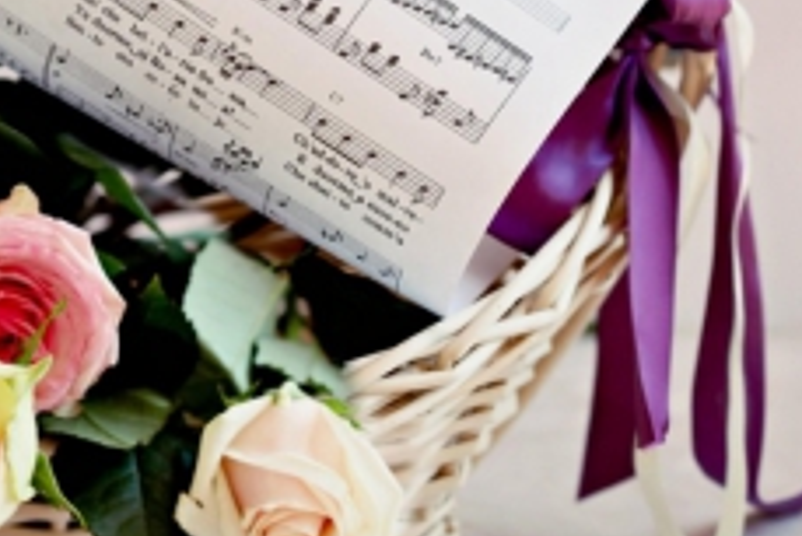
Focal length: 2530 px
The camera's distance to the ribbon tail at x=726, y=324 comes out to 867mm.
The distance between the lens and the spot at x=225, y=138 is 777mm.
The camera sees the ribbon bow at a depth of 798mm.
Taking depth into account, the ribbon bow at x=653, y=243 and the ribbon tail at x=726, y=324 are 85mm apart.
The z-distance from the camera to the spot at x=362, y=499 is 694mm.
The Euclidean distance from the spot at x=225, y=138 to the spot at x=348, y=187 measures 41mm.
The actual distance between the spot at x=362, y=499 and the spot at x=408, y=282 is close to 93mm.
